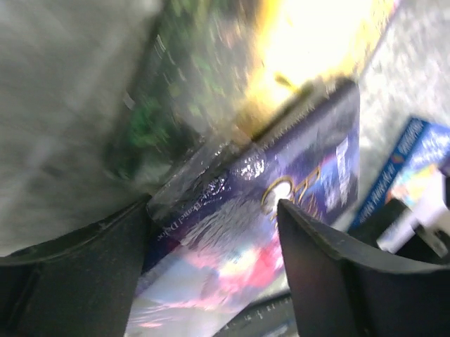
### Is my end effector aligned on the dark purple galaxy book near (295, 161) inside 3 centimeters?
no

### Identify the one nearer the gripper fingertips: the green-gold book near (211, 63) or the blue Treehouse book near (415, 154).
green-gold book

